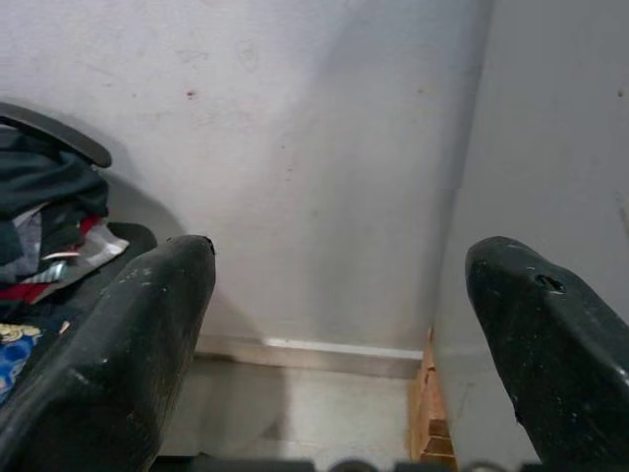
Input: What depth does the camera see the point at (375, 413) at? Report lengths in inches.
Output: The camera is 34.5 in from the point at (375, 413).
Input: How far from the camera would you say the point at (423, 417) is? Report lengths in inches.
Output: It's about 29.0 in away.
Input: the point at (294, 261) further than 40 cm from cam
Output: Yes.
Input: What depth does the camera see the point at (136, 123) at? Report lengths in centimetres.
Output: The camera is 64.6 cm from the point at (136, 123).
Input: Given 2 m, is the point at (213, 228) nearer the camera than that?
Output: Yes.
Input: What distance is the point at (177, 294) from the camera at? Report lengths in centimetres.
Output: Roughly 7.5 cm.
